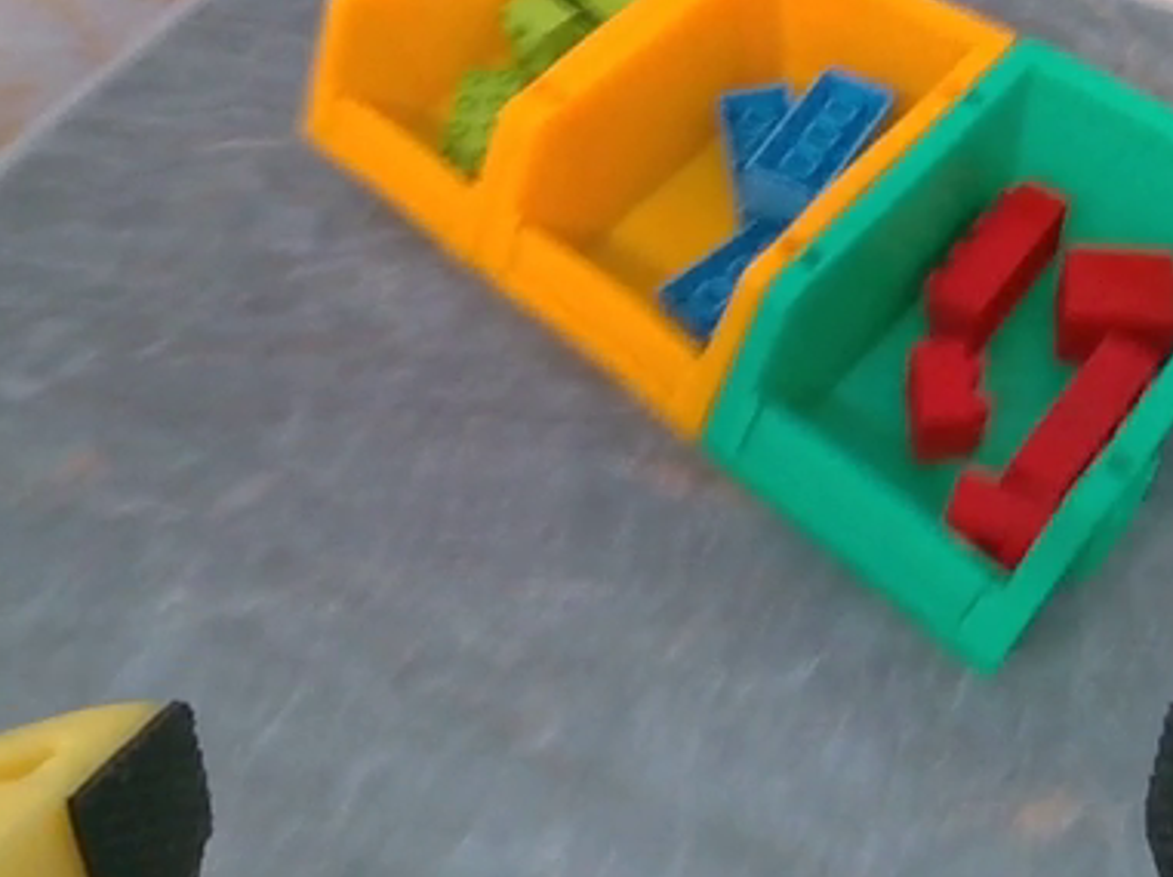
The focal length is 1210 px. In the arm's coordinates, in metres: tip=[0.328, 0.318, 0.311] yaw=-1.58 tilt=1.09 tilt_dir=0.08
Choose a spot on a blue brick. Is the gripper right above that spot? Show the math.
Blue brick: at (826, 130)
Where the gripper would land: below the image
Offset right in the image ≈ 0.020 m
Offset up in the image ≈ 0.301 m
Image right, in the arm's axes = (cos(yaw), sin(yaw)) = (cos(-1.58), sin(-1.58)) = (-0.009, -1.000)
Image up, in the arm's axes = (-sin(yaw), cos(yaw)) = (1.000, -0.009)
Move = offset right × image right + offset up × image up = 0.020 × (-0.009, -1.000) + 0.301 × (1.000, -0.009) = (0.301, -0.023) m
Goal = tip + move = (0.328, 0.318) + (0.301, -0.023) = (0.629, 0.295) m
Length of the move = √(0.301² + (-0.023)²) = 0.302 m
Lined up (within 0.02 m)? 0.302 ≥ 0.02, so no
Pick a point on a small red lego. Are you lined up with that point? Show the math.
Small red lego: at (1106, 386)
Where the gripper would land: below the image
Offset right in the image ≈ 0.102 m
Offset up in the image ≈ 0.187 m
Image right, in the arm's axes = (cos(yaw), sin(yaw)) = (cos(-1.58), sin(-1.58)) = (-0.009, -1.000)
Image up, in the arm's axes = (-sin(yaw), cos(yaw)) = (1.000, -0.009)
Move = offset right × image right + offset up × image up = 0.102 × (-0.009, -1.000) + 0.187 × (1.000, -0.009) = (0.186, -0.104) m
Goal = tip + move = (0.328, 0.318) + (0.186, -0.104) = (0.514, 0.214) m
Length of the move = √(0.186² + (-0.104)²) = 0.213 m
Lined up (within 0.02 m)? 0.213 ≥ 0.02, so no
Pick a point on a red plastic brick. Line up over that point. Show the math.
Red plastic brick: at (1011, 241)
Where the gripper would land: below the image
Offset right in the image ≈ 0.082 m
Offset up in the image ≈ 0.250 m
Image right, in the arm's axes = (cos(yaw), sin(yaw)) = (cos(-1.58), sin(-1.58)) = (-0.009, -1.000)
Image up, in the arm's axes = (-sin(yaw), cos(yaw)) = (1.000, -0.009)
Move = offset right × image right + offset up × image up = 0.082 × (-0.009, -1.000) + 0.250 × (1.000, -0.009) = (0.249, -0.084) m
Goal = tip + move = (0.328, 0.318) + (0.249, -0.084) = (0.577, 0.234) m
Length of the move = √(0.249² + (-0.084)²) = 0.263 m
Lined up before moving (within 0.02 m)? 0.263 ≥ 0.02, so no
